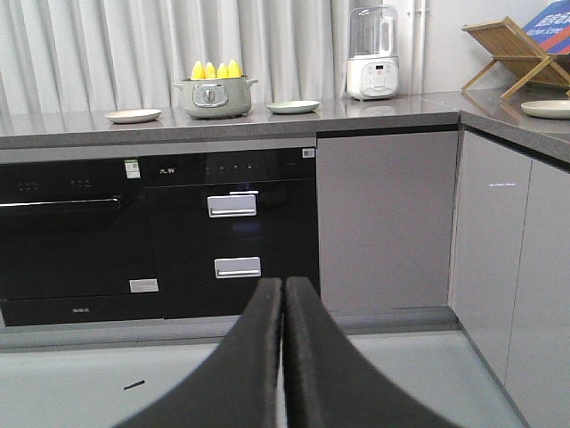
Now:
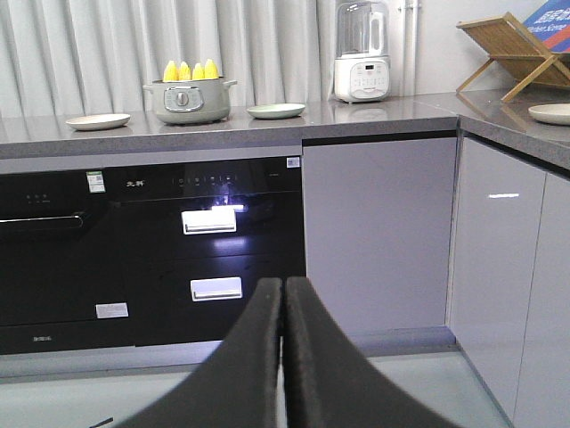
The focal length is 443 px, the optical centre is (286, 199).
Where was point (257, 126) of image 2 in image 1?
[276, 120]
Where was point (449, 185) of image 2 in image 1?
[451, 174]
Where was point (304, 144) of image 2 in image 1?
[318, 137]
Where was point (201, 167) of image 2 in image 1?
[226, 156]
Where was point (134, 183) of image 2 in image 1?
[166, 170]
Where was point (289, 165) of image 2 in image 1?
[304, 155]
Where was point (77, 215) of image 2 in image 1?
[115, 198]
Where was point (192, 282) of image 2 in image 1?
[216, 261]
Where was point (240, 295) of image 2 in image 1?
[258, 274]
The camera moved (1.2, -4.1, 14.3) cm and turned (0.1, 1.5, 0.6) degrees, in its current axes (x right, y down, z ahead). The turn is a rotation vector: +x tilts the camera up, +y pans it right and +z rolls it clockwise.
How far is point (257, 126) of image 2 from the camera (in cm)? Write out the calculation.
Same point in image 1: (276, 120)
Lens distortion: small
With the camera's turn undone = (276, 120) rotated by (-0.1, -1.5, -0.6) degrees = (264, 121)
Disparity in x = 264 - 257 = 7 px, too small to triangulate
Depth: about 131.7 cm
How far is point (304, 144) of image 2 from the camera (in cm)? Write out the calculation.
Same point in image 1: (318, 137)
Lens distortion: small
With the camera's turn undone = (318, 137) rotated by (-0.1, -1.5, -0.6) degrees = (306, 138)
Disparity in y = 138 - 144 = -6 px, too small to triangulate
Depth: about 130.1 cm
